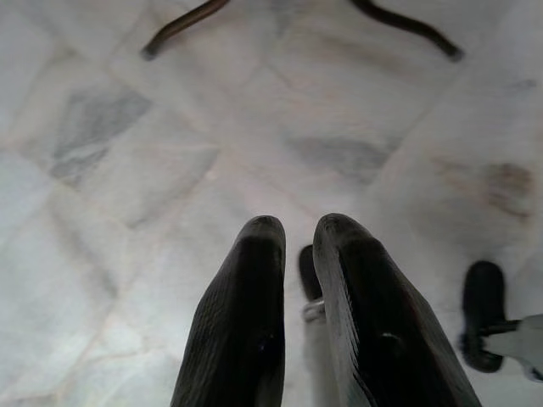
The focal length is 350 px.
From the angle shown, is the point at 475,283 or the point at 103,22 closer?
the point at 475,283

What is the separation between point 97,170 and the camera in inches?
28.85

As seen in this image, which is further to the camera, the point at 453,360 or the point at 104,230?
the point at 104,230

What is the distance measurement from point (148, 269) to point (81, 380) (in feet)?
0.857

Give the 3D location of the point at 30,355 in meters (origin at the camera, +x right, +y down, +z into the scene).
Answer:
(-0.504, 0.315, 0.704)

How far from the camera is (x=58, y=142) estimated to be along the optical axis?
76.8 cm

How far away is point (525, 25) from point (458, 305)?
70.5 cm

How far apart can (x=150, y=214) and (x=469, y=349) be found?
0.664 metres

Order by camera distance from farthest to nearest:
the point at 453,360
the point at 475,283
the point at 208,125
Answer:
the point at 208,125, the point at 475,283, the point at 453,360

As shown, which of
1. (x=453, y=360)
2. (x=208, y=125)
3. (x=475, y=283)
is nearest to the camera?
(x=453, y=360)

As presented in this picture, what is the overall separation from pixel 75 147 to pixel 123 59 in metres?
0.239

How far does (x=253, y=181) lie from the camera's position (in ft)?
2.287

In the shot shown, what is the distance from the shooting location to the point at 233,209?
69.4 cm

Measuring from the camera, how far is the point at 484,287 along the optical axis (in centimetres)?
62.5

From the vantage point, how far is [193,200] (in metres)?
0.703

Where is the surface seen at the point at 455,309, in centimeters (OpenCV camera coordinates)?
(34.3, 20.1, 64.6)

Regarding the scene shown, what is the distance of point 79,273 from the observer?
0.709 meters

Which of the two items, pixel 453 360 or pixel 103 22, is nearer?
pixel 453 360

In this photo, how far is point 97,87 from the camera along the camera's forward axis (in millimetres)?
798

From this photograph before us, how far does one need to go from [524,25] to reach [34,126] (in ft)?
3.922

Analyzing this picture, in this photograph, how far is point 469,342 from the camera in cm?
62.1

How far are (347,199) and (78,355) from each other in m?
0.630

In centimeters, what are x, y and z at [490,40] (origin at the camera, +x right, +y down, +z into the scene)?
(52.1, -39.3, 81.9)
